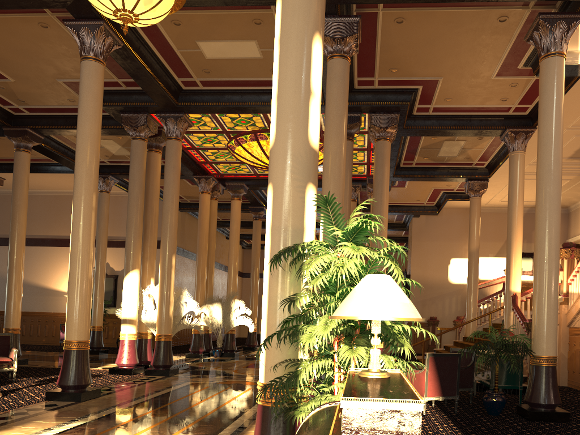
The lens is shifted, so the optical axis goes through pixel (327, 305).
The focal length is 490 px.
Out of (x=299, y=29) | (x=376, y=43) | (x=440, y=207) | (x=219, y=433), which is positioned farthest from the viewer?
(x=440, y=207)

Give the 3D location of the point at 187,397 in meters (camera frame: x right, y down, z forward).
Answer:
(-2.32, 1.53, 8.15)

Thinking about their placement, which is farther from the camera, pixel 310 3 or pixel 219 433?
pixel 219 433

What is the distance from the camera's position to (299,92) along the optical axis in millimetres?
3335

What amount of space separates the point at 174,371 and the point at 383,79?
764 cm

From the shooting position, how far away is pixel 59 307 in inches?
786

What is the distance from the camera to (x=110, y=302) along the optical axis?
19.7 m

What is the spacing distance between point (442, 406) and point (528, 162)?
33.4ft

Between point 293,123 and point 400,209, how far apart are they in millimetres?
17720

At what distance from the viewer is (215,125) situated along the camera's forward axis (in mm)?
12454

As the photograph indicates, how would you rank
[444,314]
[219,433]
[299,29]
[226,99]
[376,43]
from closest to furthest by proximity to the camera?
1. [299,29]
2. [219,433]
3. [376,43]
4. [226,99]
5. [444,314]

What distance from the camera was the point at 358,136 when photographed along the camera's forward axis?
42.3 feet

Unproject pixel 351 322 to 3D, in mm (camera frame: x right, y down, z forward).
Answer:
(134, 101, 2876)

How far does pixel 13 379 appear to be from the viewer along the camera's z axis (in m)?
9.35

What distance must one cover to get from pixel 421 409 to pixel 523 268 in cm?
2100

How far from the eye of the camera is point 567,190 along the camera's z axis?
703 inches

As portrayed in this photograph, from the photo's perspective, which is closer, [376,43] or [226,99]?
[376,43]

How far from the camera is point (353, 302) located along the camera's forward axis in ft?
6.71

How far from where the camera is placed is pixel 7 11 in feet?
26.2

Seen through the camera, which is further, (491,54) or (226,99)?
(226,99)

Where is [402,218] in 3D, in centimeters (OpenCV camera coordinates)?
(345, -408, 2325)

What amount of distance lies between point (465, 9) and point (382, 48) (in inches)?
65.7

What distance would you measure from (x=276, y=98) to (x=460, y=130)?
30.5ft
